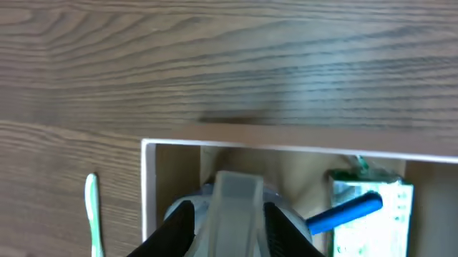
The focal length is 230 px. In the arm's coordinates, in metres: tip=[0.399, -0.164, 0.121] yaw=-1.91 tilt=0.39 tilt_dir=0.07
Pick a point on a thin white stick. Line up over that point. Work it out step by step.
Thin white stick: at (91, 213)
Where the gripper would land: (250, 152)
Error right in the image ≈ -0.175 m
Error up in the image ≈ -0.078 m
Image right, in the arm's axes = (cos(yaw), sin(yaw)) = (cos(-1.91), sin(-1.91)) = (-0.333, -0.943)
Image up, in the arm's axes = (-sin(yaw), cos(yaw)) = (0.943, -0.333)
Move = error right × image right + error up × image up = -0.175 × (-0.333, -0.943) + (-0.078) × (0.943, -0.333) = (-0.015, 0.191) m
New position = tip + move = (0.399, -0.164) + (-0.015, 0.191) = (0.384, 0.027) m
Distance to move = √((-0.015)² + 0.191²) = 0.192 m
Lined up already (within 0.02 m)? 0.192 ≥ 0.02, so no
